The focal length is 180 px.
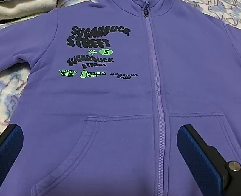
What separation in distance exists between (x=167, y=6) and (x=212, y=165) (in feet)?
1.569

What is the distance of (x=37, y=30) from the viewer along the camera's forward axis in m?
0.383

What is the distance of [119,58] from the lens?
361mm

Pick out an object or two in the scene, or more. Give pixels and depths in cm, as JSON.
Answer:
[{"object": "purple zip hoodie", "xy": [159, 98], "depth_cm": 31.1}]

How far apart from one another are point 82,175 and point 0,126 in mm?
173

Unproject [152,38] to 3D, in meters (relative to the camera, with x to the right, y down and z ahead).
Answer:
(0.074, -0.133, 0.397)

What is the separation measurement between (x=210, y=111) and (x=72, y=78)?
0.836 feet

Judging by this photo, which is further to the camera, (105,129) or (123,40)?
(123,40)

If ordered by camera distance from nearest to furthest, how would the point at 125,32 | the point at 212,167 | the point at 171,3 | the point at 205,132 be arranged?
the point at 212,167
the point at 205,132
the point at 125,32
the point at 171,3

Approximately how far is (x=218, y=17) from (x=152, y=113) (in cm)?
42.0

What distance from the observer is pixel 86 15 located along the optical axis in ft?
1.384

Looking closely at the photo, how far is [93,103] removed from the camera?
0.984ft

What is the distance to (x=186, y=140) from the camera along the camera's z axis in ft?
0.346

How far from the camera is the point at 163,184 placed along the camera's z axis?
224 millimetres

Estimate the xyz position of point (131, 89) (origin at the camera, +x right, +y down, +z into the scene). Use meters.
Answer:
(0.018, -0.014, 0.321)

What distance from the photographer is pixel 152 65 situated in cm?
35.3

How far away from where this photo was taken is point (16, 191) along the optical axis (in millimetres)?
201

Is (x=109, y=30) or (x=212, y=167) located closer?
(x=212, y=167)
